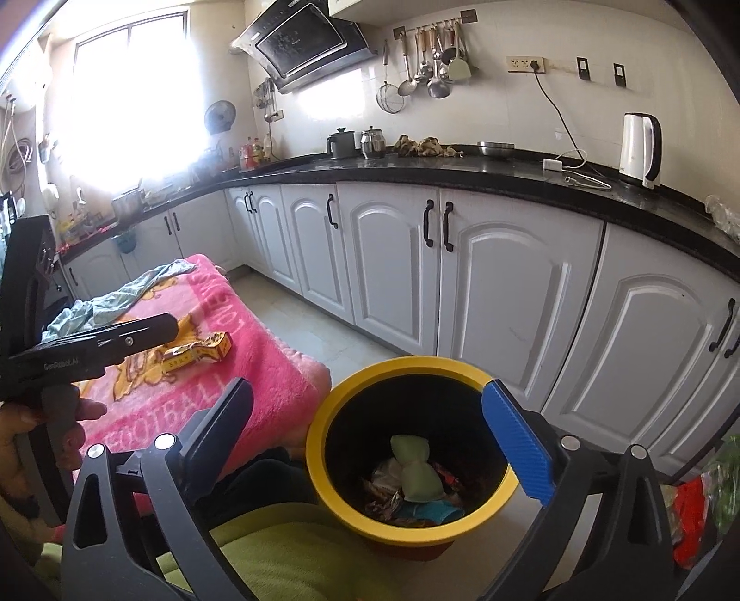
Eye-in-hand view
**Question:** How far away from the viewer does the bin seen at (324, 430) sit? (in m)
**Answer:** 0.335

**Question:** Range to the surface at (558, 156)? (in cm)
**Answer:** 74.8

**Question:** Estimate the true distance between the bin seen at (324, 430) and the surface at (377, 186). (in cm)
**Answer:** 66.2

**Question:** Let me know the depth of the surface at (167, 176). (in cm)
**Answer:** 168.2

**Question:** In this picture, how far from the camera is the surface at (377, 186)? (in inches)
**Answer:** 30.0

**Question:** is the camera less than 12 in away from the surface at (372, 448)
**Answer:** no

